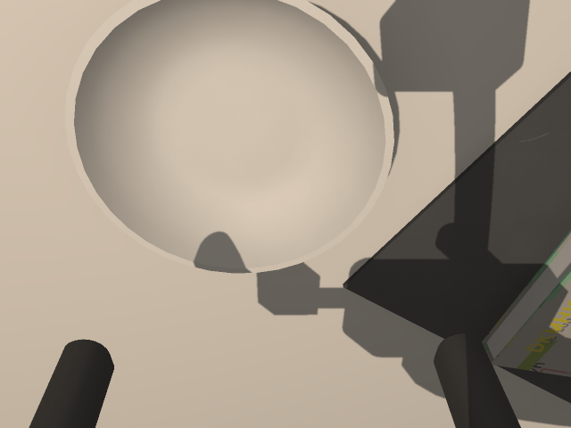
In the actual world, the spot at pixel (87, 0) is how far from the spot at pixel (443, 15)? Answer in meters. My estimate is 0.124 m.
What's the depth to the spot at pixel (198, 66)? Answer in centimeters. The depth is 16.5 cm.
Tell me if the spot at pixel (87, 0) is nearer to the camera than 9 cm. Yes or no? no
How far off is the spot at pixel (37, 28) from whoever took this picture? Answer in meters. It's about 0.160 m away.
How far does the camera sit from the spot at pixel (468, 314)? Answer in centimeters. 24.8 cm.
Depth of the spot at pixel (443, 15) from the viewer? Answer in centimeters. Roughly 15.8 cm.
